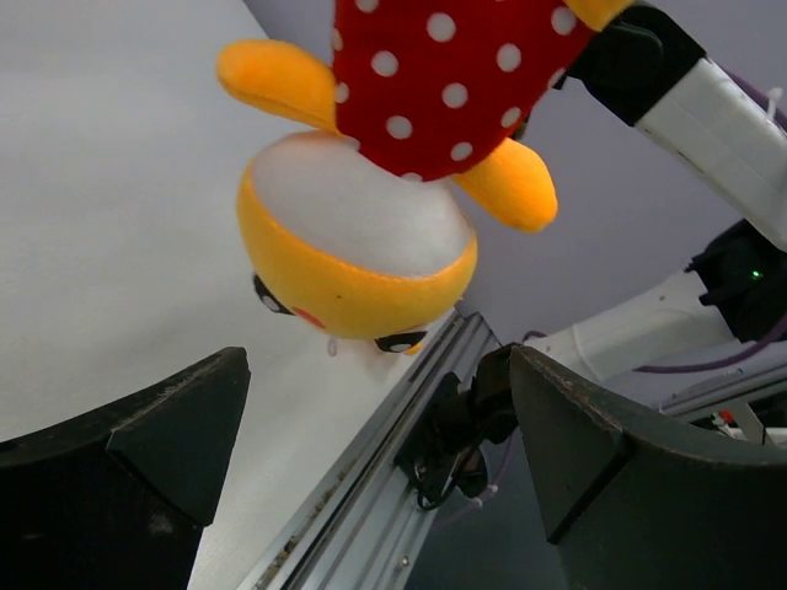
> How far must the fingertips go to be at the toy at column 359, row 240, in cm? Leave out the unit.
4.2
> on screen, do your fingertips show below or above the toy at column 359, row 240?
below
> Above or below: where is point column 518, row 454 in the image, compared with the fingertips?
below
